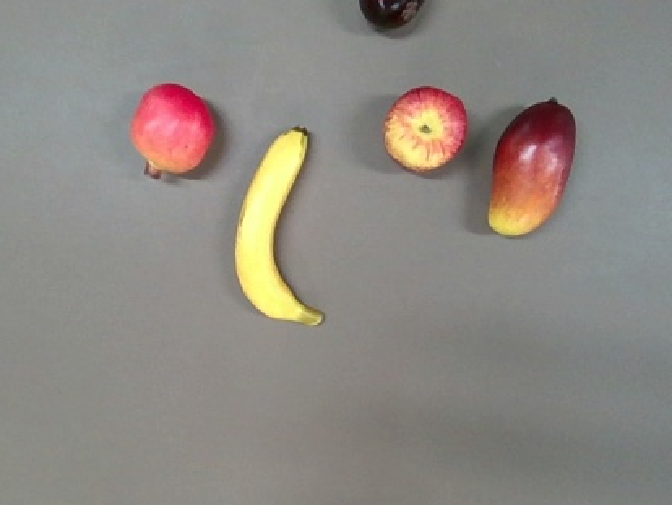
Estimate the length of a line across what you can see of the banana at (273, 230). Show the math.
True size: about 16.4 cm
Edge pixels: (268, 149), (280, 319)
Size in the image = sqrt((280 - 268)^2 + (319 - 149)^2) = 170 px
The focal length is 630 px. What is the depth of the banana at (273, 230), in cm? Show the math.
Depth = focal length * true size / size in the image = 630 * 16.4 / 170 = 60.8 cm
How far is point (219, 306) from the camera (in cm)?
65.6
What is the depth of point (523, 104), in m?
0.59
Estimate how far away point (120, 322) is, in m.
0.67
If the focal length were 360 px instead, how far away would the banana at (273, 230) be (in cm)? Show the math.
Depth = focal length * true size / size in the image = 360 * 16.4 / 170 = 34.7 cm
